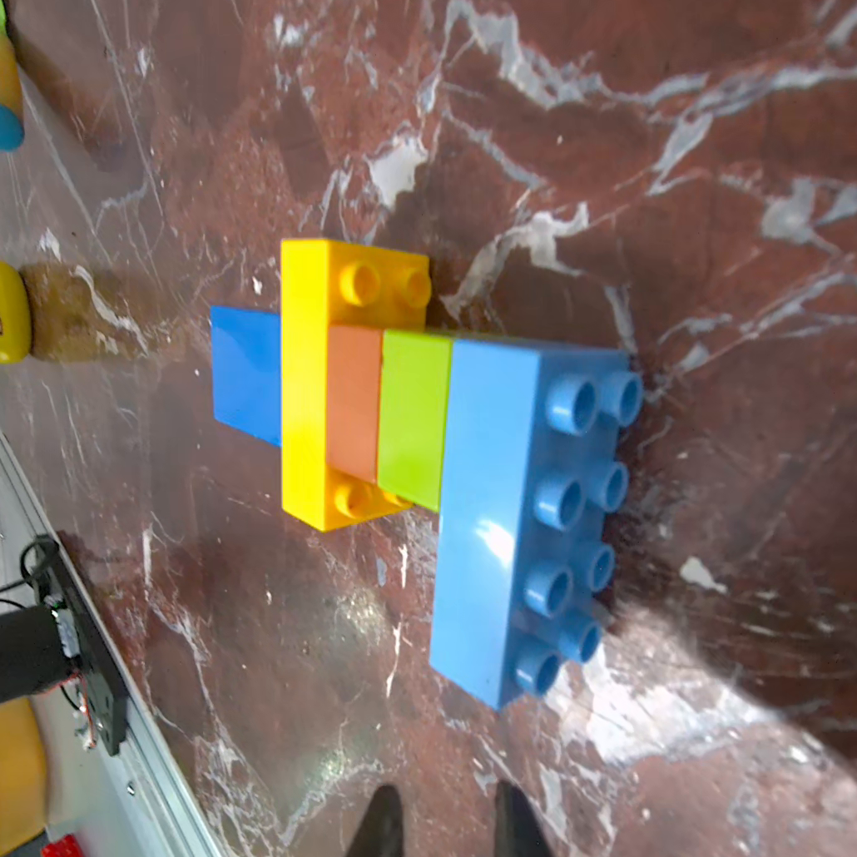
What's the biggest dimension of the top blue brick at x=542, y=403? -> The true length of the top blue brick at x=542, y=403, not its pixel size, is 62 mm.
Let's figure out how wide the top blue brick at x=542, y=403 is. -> The real-world width of the top blue brick at x=542, y=403 is close to 32 mm.
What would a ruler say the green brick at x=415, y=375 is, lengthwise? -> The longest visible dimension of the green brick at x=415, y=375 is 32 mm.
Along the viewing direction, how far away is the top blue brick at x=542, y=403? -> The top blue brick at x=542, y=403 is at a depth of 93 mm.
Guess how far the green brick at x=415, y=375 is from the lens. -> In this image, the depth of the green brick at x=415, y=375 is roughly 110 mm.
